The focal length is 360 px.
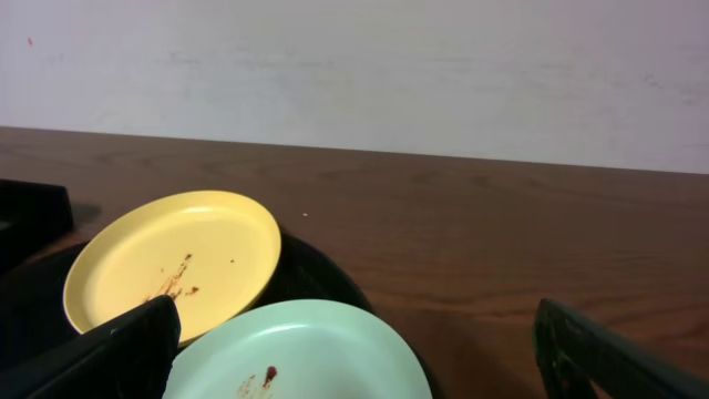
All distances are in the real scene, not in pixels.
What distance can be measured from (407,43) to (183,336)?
47.5 centimetres

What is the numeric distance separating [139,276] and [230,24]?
41.2 centimetres

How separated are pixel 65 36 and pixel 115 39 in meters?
0.096

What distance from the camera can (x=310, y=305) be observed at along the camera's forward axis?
281 millimetres

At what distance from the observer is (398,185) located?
52.8 cm

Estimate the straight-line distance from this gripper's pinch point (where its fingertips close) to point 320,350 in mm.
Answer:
185

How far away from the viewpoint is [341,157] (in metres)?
0.618

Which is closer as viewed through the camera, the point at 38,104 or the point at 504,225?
the point at 504,225

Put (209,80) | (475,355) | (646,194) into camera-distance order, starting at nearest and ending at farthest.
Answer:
(475,355) → (646,194) → (209,80)

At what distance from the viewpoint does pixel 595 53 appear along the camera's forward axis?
1.659 ft

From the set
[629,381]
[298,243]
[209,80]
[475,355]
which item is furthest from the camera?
[209,80]

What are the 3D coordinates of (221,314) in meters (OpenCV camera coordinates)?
(-0.108, 0.097, 0.298)

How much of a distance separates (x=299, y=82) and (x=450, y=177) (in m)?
0.287

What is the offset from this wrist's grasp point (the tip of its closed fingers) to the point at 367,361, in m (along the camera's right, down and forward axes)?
(0.011, 0.078, 0.153)

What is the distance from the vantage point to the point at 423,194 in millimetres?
504

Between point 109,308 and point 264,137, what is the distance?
0.403m

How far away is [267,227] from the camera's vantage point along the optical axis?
0.372 m

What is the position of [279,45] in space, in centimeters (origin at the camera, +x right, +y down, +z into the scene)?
(-11.3, -23.9, 56.5)

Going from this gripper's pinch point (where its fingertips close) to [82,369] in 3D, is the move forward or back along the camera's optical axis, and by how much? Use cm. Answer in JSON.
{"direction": "back", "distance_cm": 3.1}

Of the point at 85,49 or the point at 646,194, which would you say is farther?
the point at 85,49

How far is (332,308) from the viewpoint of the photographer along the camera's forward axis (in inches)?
10.83

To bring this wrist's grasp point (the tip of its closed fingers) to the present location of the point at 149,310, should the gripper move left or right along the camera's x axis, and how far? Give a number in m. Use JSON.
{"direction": "left", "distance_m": 0.048}

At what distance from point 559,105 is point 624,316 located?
1.151 ft

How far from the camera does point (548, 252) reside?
1.274 feet

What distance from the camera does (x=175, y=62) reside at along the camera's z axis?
1.993 feet

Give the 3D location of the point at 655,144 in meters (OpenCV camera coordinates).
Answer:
(0.470, -0.082, 0.550)

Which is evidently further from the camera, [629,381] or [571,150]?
[571,150]
